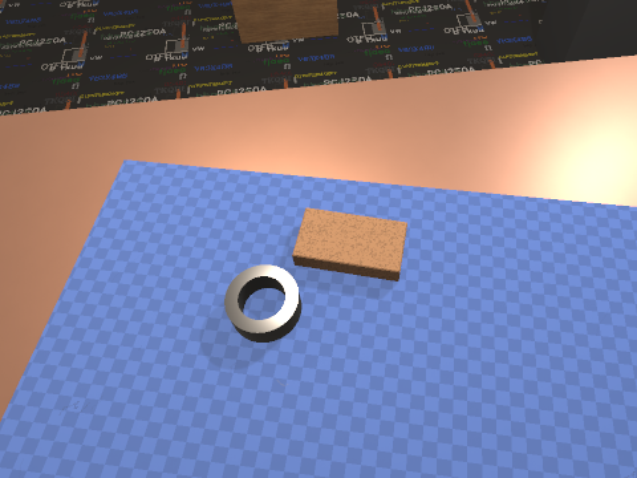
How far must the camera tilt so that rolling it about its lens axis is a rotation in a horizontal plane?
31 degrees
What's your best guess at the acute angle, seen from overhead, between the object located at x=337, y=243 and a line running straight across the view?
13 degrees
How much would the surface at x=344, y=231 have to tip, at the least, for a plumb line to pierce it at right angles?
0 degrees
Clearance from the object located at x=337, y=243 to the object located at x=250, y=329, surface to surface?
14 millimeters
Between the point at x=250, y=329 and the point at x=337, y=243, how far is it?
86 millimeters
